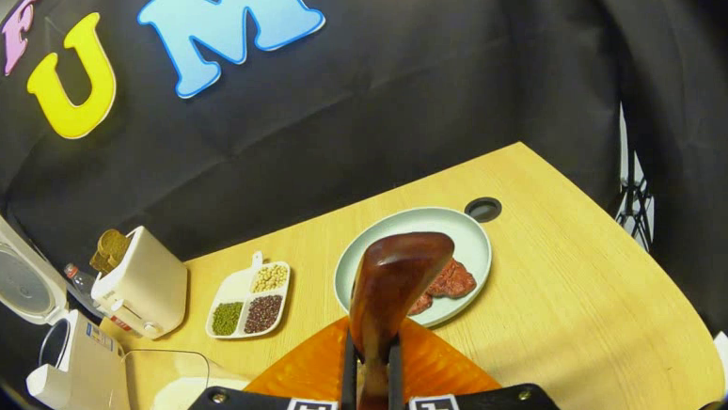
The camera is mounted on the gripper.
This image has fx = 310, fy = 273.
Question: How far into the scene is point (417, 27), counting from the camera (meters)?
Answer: 0.48 m.

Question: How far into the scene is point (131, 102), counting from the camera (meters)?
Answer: 0.48 m.

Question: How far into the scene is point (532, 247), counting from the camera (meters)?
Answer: 0.31 m.

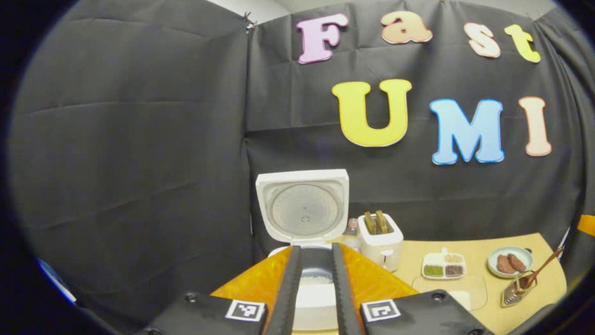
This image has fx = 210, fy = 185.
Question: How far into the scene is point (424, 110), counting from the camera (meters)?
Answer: 0.37 m.

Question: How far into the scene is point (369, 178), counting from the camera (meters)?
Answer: 0.47 m.

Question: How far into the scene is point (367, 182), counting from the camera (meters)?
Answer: 0.48 m.

